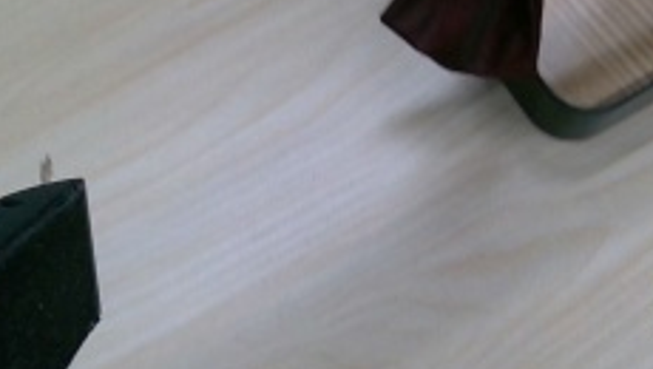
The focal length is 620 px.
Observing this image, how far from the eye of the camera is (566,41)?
0.844ft

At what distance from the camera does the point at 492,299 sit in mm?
234

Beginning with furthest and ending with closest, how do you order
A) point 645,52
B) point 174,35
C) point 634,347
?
point 174,35
point 645,52
point 634,347

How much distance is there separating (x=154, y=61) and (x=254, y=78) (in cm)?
4.9

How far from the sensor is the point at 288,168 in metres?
0.262

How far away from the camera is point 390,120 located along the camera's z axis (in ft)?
0.862

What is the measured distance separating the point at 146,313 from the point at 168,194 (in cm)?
5.1

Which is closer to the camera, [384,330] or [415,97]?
[384,330]

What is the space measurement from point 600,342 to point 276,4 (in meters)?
0.200

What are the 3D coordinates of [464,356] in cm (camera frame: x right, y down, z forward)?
(5.2, 6.4, 22.8)

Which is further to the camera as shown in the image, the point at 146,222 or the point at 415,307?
the point at 146,222

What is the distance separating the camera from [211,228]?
0.257 m

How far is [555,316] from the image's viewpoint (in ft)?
0.750

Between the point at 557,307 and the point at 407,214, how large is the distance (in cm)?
6.8

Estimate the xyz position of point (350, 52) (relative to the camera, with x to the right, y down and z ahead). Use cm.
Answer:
(1.1, -5.8, 27.6)

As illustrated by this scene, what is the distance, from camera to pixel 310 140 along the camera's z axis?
264 millimetres

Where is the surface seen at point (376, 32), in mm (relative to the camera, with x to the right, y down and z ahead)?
(22, -68, 278)

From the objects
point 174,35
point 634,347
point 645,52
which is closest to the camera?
point 634,347

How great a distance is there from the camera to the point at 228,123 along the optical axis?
27.2cm

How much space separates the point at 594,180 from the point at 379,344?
10.8 cm

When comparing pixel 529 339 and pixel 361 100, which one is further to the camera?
pixel 361 100

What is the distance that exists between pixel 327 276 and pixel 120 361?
8.9 cm

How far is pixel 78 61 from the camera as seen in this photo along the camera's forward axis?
293 millimetres
